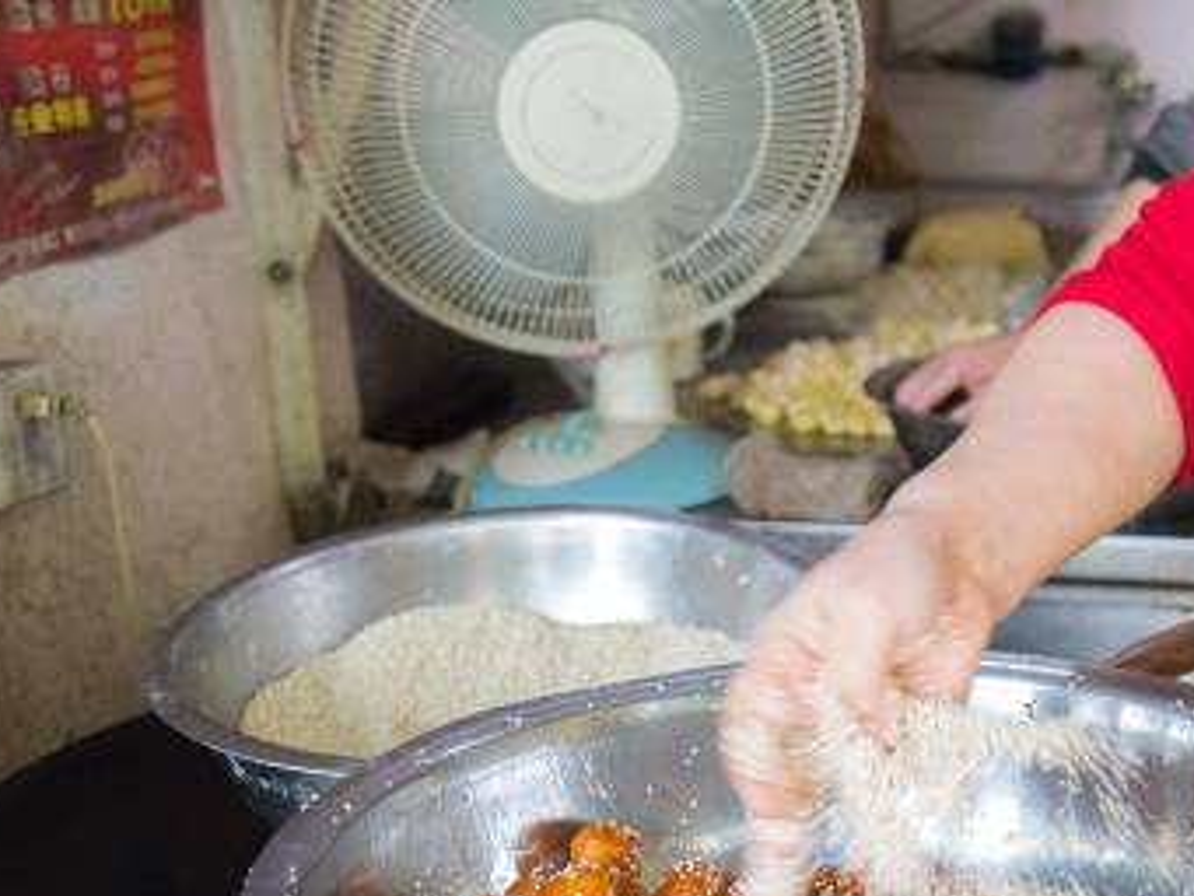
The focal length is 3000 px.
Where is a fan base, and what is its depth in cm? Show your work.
Position in the image: (600, 467)
Opposite edges: (477, 474), (723, 463)
Size in the image = √((723 − 477)² + (474 − 463)²) = 246 px
Physical size ≈ 16.5 cm
Distance from the camera = focal length × physical size / size in the image = 3000 × 16.5 / 246 = 201.2 cm
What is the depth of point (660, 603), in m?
1.758
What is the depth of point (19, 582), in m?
1.718
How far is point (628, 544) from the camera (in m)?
1.765
